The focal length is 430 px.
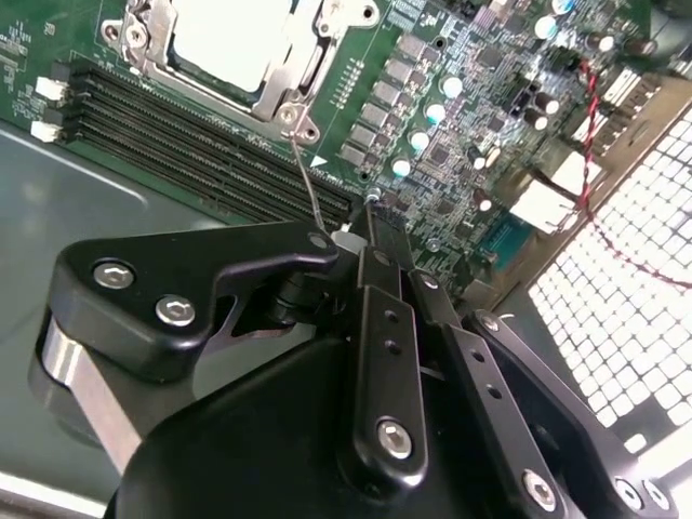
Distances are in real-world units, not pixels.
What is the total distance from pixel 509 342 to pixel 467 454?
5.0cm

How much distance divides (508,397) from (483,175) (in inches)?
5.52

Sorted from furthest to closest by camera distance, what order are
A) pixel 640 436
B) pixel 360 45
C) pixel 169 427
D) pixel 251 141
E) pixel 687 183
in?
pixel 251 141
pixel 360 45
pixel 687 183
pixel 640 436
pixel 169 427

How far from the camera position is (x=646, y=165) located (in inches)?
6.23

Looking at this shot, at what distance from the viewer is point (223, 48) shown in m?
0.175

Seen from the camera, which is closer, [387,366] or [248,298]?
[387,366]

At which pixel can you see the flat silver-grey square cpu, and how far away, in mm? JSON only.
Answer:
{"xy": [233, 43], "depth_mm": 174}

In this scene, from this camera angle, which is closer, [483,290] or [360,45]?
[360,45]

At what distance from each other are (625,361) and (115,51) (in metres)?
0.231

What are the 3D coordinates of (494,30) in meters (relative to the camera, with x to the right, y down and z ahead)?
(0.062, -0.092, 0.174)

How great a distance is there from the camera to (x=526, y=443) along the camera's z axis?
7.5 cm

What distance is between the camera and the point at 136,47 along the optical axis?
0.179 meters

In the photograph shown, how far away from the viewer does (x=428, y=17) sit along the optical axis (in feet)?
0.567

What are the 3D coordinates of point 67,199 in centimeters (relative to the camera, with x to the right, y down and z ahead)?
(-12.2, -2.5, 18.7)

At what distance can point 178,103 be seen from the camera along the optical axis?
195mm

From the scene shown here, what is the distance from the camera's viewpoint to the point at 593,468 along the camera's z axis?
0.084m

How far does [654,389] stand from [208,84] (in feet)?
0.649

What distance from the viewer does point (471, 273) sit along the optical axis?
0.692 ft
